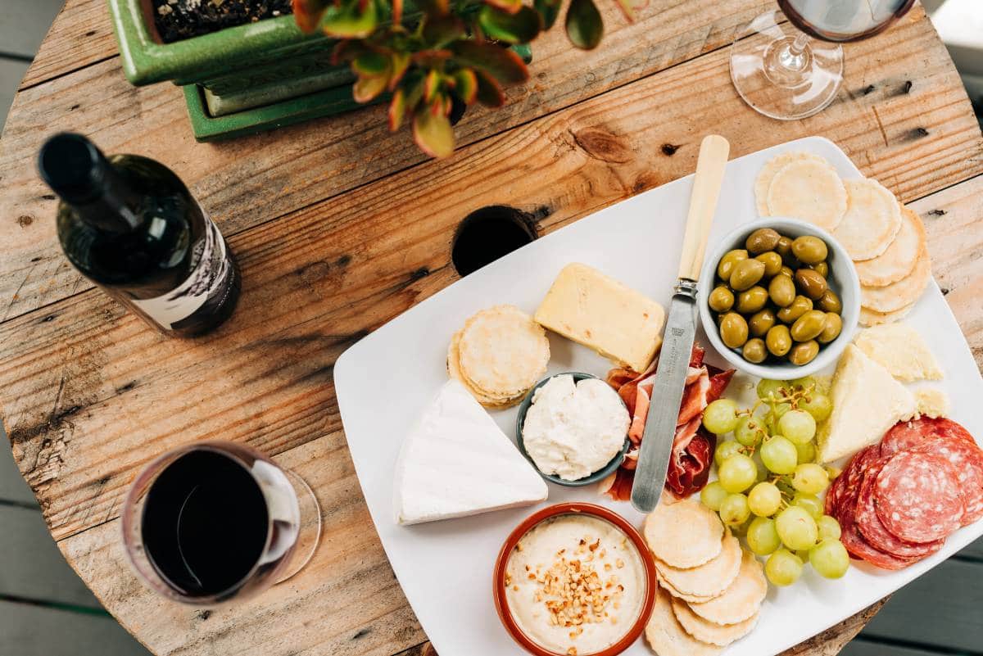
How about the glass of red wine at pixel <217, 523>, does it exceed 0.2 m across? no
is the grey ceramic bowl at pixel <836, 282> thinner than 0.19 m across yes
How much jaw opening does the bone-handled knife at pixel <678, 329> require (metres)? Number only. 0.017
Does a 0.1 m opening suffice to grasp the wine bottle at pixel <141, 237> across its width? yes
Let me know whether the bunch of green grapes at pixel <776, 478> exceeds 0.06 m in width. yes
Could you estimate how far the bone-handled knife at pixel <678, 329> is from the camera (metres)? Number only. 0.679
